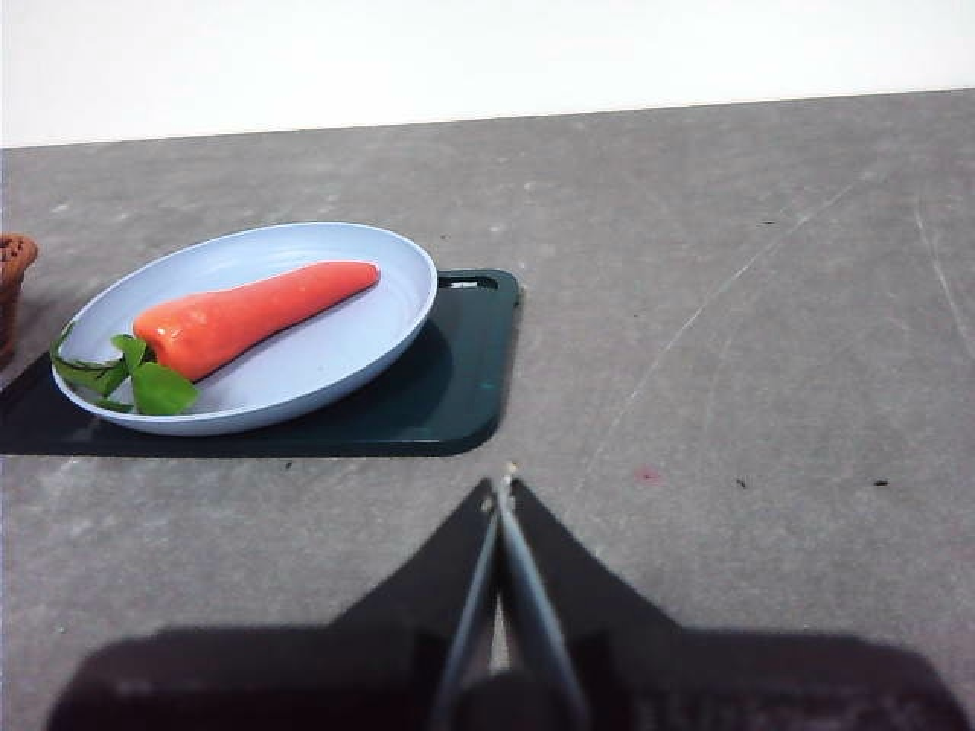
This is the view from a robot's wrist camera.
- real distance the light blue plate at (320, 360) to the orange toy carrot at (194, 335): 2.5 inches.
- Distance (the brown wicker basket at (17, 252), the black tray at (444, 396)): 10.3 inches.
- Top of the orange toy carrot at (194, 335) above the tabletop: 1.9 inches.
